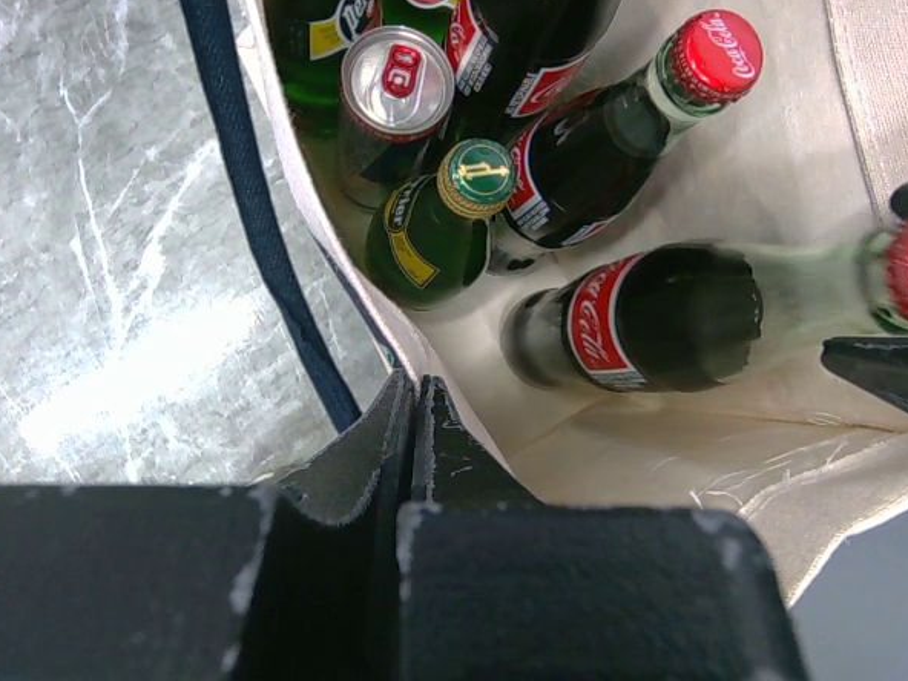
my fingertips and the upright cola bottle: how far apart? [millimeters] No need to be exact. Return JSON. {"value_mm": 132}
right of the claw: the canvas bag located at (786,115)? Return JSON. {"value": true}
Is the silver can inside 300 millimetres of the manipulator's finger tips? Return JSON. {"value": true}
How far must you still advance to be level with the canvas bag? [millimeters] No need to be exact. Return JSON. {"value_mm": 113}
